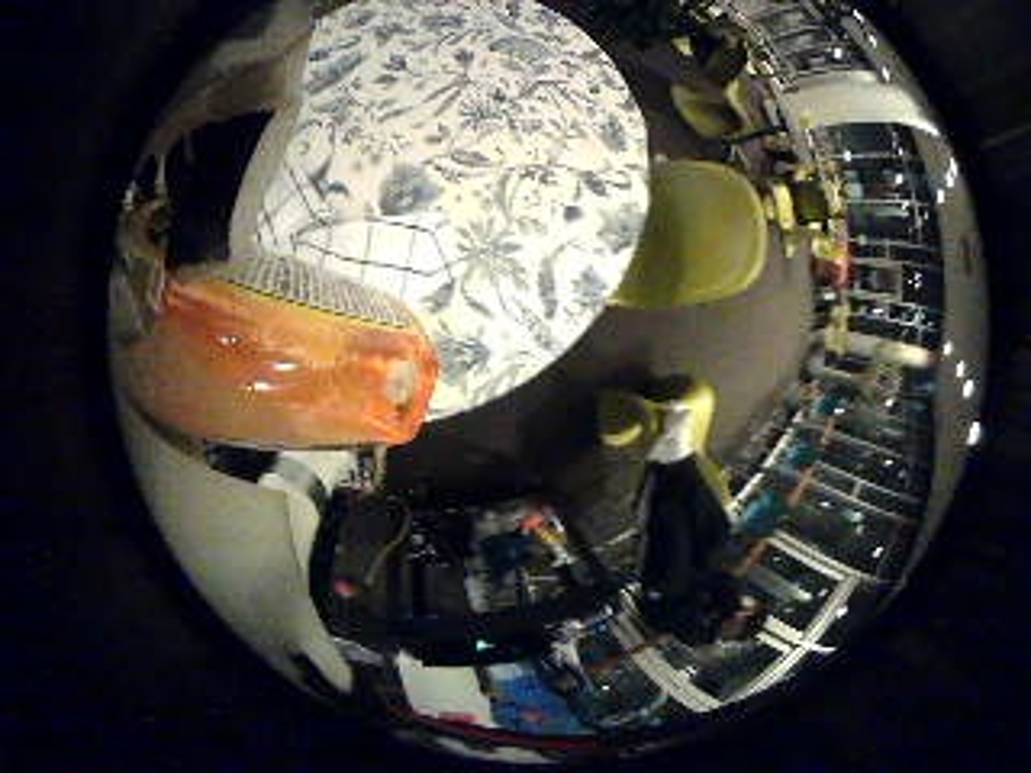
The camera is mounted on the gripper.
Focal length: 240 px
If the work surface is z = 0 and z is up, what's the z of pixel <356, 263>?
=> Its height is 2.3 cm.
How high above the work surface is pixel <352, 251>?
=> Its height is 2.2 cm.
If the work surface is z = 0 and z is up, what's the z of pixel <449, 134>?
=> It's 0.0 cm up.
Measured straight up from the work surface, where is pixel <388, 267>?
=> It's 2.3 cm up.
